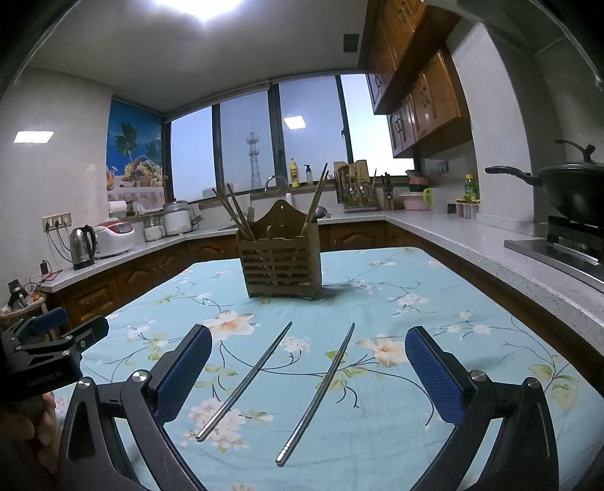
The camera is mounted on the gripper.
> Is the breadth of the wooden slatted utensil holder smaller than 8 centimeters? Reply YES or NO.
NO.
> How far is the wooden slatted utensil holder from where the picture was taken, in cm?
Around 42.7 centimeters.
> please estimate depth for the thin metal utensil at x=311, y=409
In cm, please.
The thin metal utensil at x=311, y=409 sits about 17.8 centimeters away.
